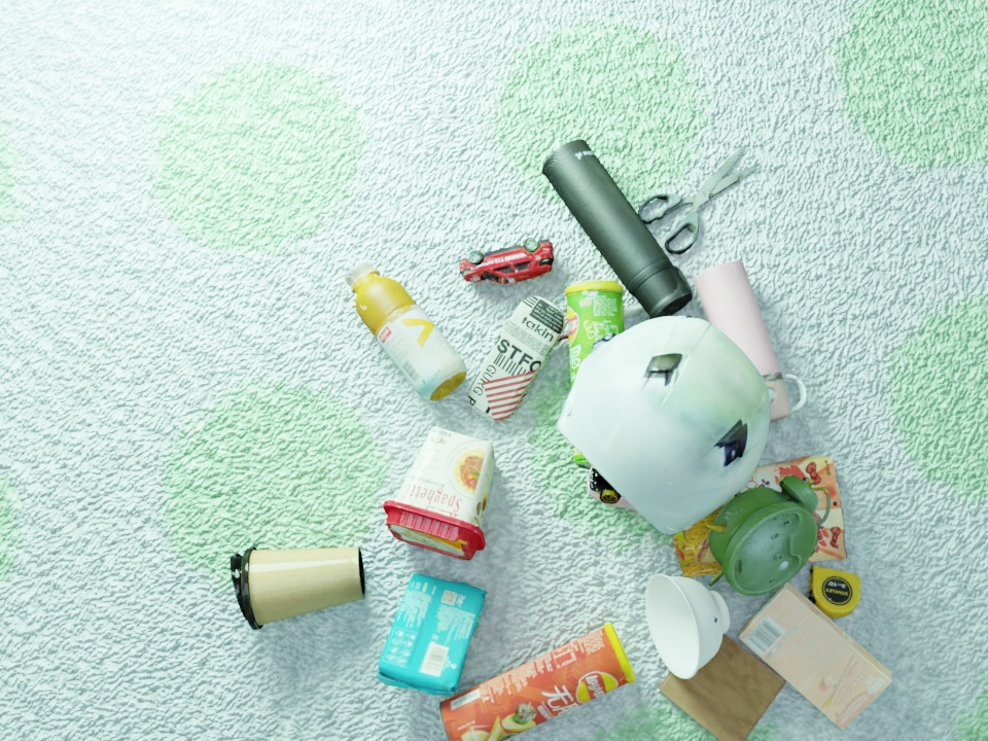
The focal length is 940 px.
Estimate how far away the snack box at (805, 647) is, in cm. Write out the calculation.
Opposite edges: (761, 608), (870, 703)
True size across the line of sight ~ 16.7 cm
Apparent size = sqrt((870 - 761)**2 + (703 - 608)**2) = 145 px
Depth = focal length * true size / apparent size = 940 * 16.7 / 145 = 108.3 cm
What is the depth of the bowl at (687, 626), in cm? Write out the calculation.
Opposite edges: (685, 577), (685, 679)
True size across the line of sight ~ 11.6 cm
Apparent size = 679 - 577 = 102 px
Depth = focal length * true size / apparent size = 940 * 11.6 / 102 = 106.9 cm
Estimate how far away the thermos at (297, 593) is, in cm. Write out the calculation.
Opposite edges: (236, 594), (361, 558)
True size across the line of sight ~ 15.0 cm
Apparent size = sqrt((361 - 236)**2 + (594 - 558)**2) = 130 px
Depth = focal length * true size / apparent size = 940 * 15.0 / 130 = 108.5 cm
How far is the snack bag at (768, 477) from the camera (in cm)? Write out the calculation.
Opposite edges: (672, 538), (843, 516)
True size across the line of sight ~ 20.3 cm
Apparent size = sqrt((843 - 672)**2 + (538 - 516)**2) = 172 px
Depth = focal length * true size / apparent size = 940 * 20.3 / 172 = 110.9 cm
